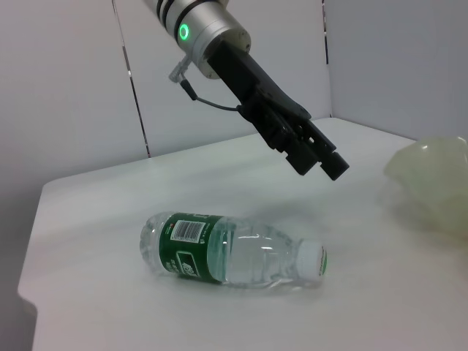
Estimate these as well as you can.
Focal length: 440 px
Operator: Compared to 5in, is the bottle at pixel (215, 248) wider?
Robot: no
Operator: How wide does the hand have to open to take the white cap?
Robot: 1.0in
